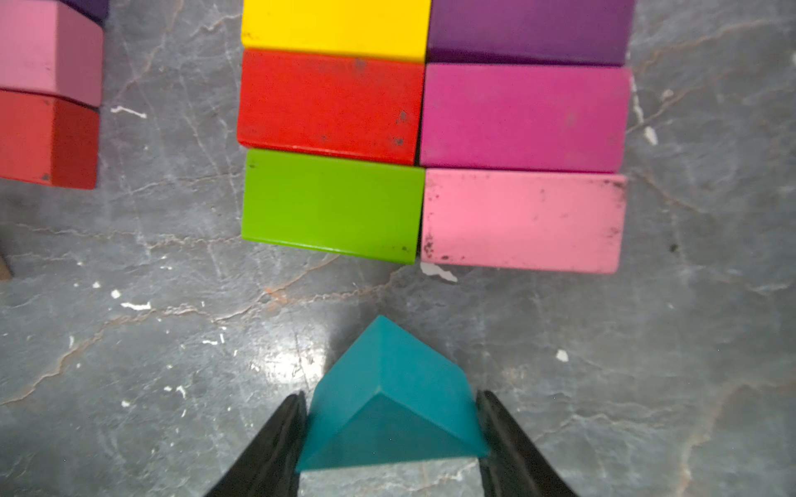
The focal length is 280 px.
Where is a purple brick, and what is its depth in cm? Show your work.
Position in the image: (479, 32)
Edges: (429, 29), (629, 33)
Size in pixels = sqrt((629 - 429)**2 + (33 - 29)**2) = 200 px
Real size ~ 5.8 cm
Depth = focal length * real size / size in pixels = 280 * 5.8 / 200 = 8.1 cm
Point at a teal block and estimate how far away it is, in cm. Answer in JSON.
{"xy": [424, 415], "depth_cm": 7.1}
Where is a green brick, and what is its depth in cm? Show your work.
Position in the image: (330, 204)
Edges: (244, 195), (420, 216)
Size in pixels = sqrt((420 - 244)**2 + (216 - 195)**2) = 177 px
Real size ~ 6.0 cm
Depth = focal length * real size / size in pixels = 280 * 6.0 / 177 = 9.5 cm
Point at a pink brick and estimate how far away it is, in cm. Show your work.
Position in the image: (545, 221)
Edges: (423, 215), (623, 224)
Size in pixels = sqrt((623 - 423)**2 + (224 - 215)**2) = 200 px
Real size ~ 6.0 cm
Depth = focal length * real size / size in pixels = 280 * 6.0 / 200 = 8.4 cm
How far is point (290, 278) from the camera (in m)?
0.11
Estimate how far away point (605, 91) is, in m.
0.08
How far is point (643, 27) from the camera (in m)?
0.09
